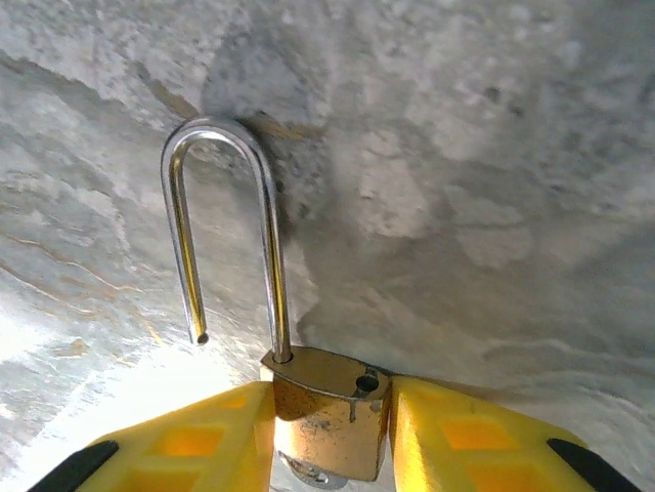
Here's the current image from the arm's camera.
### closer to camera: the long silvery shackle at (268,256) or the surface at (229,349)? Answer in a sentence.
Checking the long silvery shackle at (268,256) against the surface at (229,349), the one with less depth is the long silvery shackle at (268,256).

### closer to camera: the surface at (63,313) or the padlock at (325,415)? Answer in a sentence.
Checking the surface at (63,313) against the padlock at (325,415), the one with less depth is the padlock at (325,415).

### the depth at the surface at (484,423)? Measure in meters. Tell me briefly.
The surface at (484,423) sits 0.070 meters from the camera.

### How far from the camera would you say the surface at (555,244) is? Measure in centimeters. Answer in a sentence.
The estimated depth of the surface at (555,244) from the camera is 6.5 centimeters.

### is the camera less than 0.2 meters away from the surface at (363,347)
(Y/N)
Y.

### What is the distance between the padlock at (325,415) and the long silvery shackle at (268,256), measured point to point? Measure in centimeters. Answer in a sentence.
The straight-line distance between the padlock at (325,415) and the long silvery shackle at (268,256) is 3.8 centimeters.

